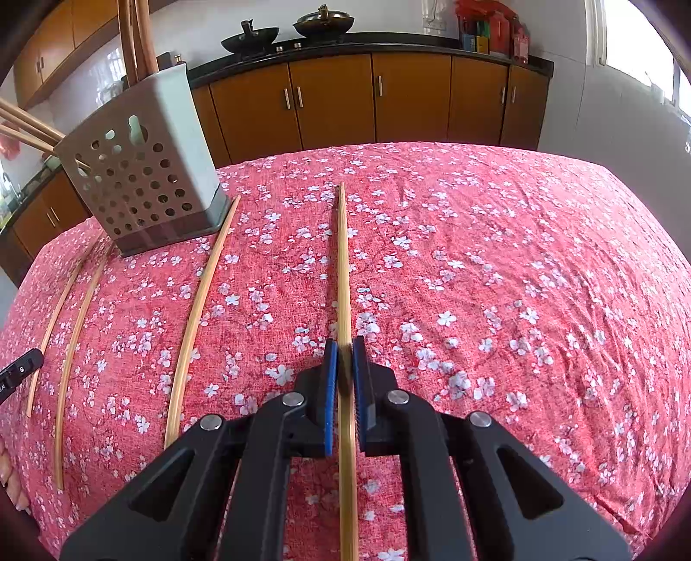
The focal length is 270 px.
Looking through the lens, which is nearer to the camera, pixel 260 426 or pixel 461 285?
pixel 260 426

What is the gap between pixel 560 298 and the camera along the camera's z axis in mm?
130

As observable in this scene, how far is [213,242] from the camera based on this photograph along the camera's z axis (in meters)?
0.19

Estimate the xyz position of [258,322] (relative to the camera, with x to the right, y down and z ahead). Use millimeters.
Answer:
(-48, 23, 140)

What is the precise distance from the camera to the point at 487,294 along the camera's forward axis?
0.14 m

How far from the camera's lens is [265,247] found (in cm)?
18.0

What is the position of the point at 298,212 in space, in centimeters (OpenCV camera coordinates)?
(-3.7, -5.3, 20.3)

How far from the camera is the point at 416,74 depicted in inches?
36.72

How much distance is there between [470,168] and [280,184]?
0.20m

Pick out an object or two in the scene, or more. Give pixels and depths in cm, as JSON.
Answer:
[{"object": "chopstick", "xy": [343, 268], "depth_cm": 15.8}]

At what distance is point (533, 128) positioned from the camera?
1.14 metres

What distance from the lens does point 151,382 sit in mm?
116

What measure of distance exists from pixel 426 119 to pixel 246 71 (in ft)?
2.92

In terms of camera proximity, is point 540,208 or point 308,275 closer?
point 308,275

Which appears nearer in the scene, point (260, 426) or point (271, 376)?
point (260, 426)

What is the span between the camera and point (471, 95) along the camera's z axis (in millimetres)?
1014

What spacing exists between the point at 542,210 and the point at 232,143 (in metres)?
1.29

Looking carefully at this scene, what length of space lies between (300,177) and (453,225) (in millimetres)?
148
